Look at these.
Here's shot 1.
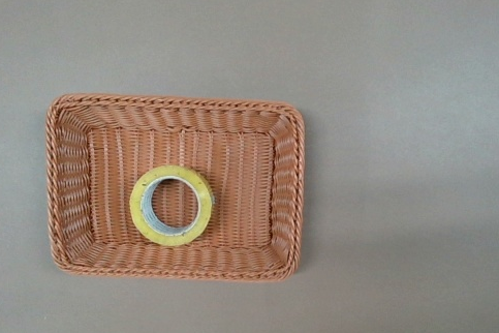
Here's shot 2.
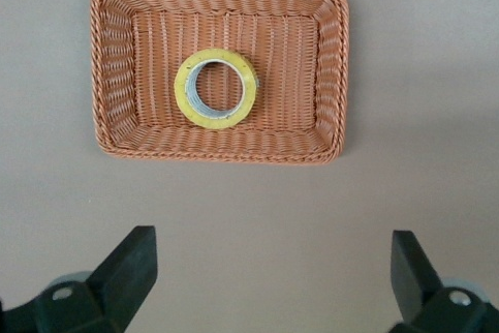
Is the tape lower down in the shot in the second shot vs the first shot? No.
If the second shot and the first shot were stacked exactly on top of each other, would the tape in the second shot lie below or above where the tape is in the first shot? Above.
